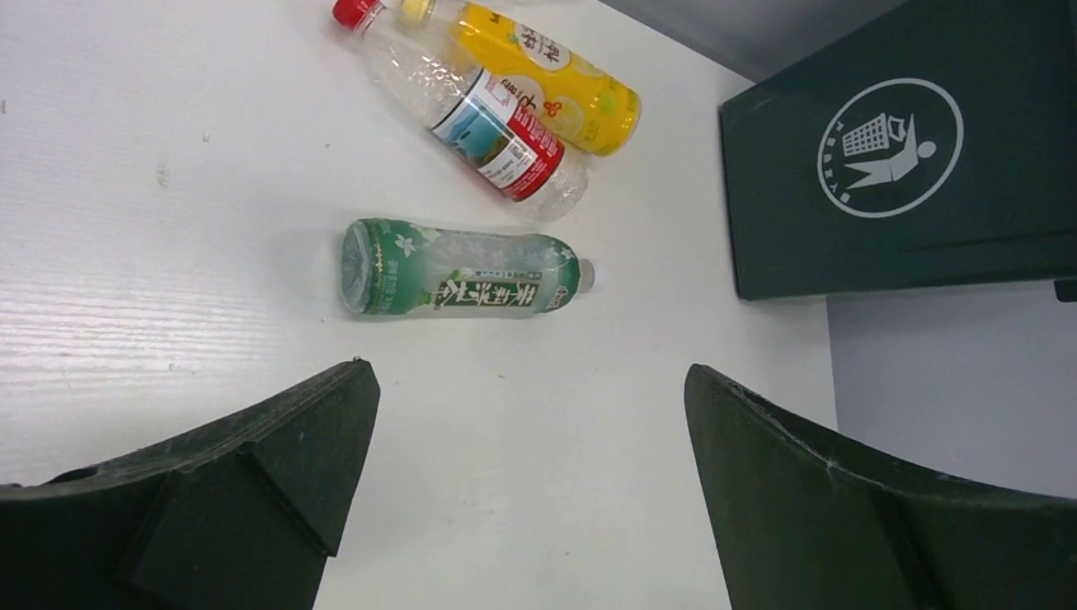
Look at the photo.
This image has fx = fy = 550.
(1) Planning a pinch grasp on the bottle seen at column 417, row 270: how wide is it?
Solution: The bottle seen at column 417, row 270 is roughly 58 mm across.
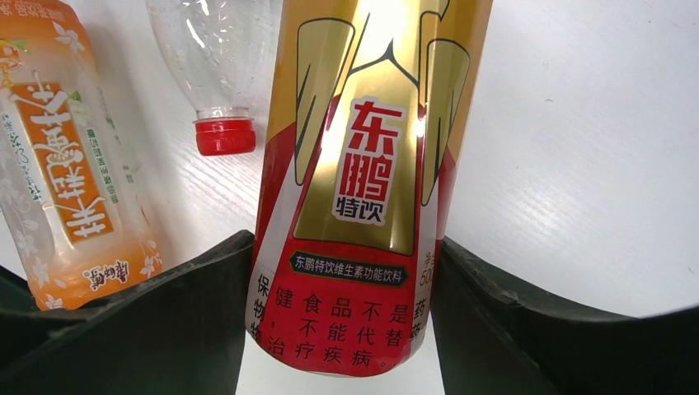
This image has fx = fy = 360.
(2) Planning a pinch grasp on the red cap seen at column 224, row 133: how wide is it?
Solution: The red cap seen at column 224, row 133 is roughly 20 mm across.
